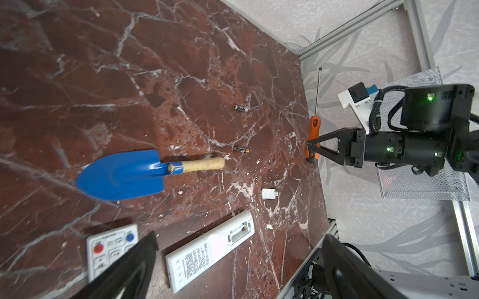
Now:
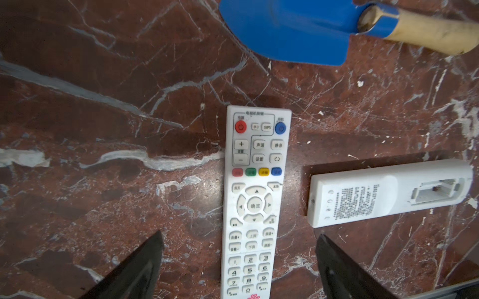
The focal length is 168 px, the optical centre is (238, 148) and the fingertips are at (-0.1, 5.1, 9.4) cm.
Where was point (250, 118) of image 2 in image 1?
[105, 240]
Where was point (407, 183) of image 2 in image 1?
[222, 234]
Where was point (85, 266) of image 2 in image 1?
out of view
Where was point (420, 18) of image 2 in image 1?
[193, 163]
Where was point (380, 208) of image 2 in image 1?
[212, 257]
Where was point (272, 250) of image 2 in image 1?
out of view
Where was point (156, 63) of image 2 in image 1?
[17, 230]
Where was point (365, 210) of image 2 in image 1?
[204, 262]
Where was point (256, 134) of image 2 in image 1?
[112, 248]
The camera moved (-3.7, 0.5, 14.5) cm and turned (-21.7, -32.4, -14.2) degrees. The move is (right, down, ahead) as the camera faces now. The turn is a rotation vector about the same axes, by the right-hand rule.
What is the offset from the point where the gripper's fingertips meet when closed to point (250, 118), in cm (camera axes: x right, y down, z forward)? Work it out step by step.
In image 1: (105, 240)
Lens distortion: small
Corrected for the turn = (105, 240) rotated by (21.7, 32.4, 14.2) degrees = (219, 142)
Parallax in x = 219 - 250 = -31 px
Pixels from centre = 219 - 238 = -19 px
Depth = (focal length * move right - pixels from centre * move ahead) / parallax = (168 * (-3.7) - (-19) * 14.5) / (-31) = (-621.6 - (-275.5)) / (-31) = -346.1 / (-31) = 11.2 cm
Right of the camera = (x - centre x) * depth / focal length = (250 - 238) * 11.2 / 168 = 0.8 cm
Down from the camera = (y - centre y) * depth / focal length = (118 - 148) * 11.2 / 168 = -2.0 cm
Offset = (right, down, depth) - fingertips = (0.8, -2.0, 11.2) - (-0.1, 5.1, 9.4) = (0.9, -7.1, 1.8) cm
Between the fingers? no
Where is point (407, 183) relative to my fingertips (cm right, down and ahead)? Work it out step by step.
In image 1: (222, 234)
Lens distortion: small
Corrected for the turn = (222, 234) rotated by (21.7, 32.4, 14.2) degrees = (306, 173)
Parallax in x = 306 - 407 = -101 px
Pixels from centre = 306 - 238 = 68 px
Depth = (focal length * move right - pixels from centre * move ahead) / parallax = (168 * (-3.7) - 68 * 14.5) / (-101) = (-621.6 - 986) / (-101) = -1607.6 / (-101) = 15.9 cm
Right of the camera: about 16.0 cm
Down from the camera: about 3.0 cm
Offset = (right, down, depth) - fingertips = (16.0, 3.0, 15.9) - (-0.1, 5.1, 9.4) = (16.1, -2.1, 6.5) cm
Between the fingers? no
